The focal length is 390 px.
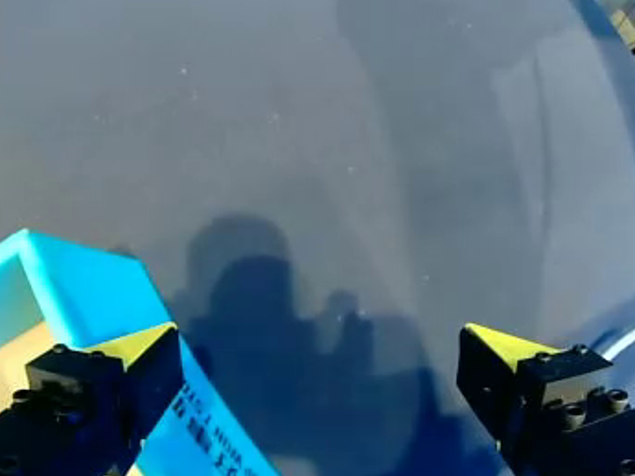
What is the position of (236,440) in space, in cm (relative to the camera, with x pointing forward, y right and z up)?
(22.6, -5.2, -13.3)

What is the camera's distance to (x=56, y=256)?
0.443 feet

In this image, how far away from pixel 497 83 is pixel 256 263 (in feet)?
0.896

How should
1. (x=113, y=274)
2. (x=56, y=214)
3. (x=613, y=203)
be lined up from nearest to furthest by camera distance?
(x=113, y=274) → (x=56, y=214) → (x=613, y=203)

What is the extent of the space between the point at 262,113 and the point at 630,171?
408 mm

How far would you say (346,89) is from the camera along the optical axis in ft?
0.977

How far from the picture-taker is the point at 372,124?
297mm

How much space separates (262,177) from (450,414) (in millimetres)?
237

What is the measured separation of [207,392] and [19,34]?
0.371 m

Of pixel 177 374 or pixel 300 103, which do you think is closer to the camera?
pixel 177 374

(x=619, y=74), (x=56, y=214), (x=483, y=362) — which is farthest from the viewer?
(x=619, y=74)

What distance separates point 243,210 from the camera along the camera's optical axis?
10.83 inches

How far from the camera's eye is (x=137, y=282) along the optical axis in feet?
0.755

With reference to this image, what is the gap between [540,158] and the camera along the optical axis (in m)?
0.317

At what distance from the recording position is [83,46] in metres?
0.270

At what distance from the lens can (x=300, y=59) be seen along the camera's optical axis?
0.970 feet

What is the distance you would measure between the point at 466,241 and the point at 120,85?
0.309 meters

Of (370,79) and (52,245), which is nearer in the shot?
(52,245)

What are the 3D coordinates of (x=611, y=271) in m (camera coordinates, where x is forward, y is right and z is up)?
(0.317, 0.300, -0.046)

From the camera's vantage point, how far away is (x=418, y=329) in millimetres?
282

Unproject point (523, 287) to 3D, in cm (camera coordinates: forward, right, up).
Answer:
(29.9, 17.5, -4.7)

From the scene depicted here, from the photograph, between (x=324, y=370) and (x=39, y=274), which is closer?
(x=39, y=274)

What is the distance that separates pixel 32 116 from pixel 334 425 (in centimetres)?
34.9
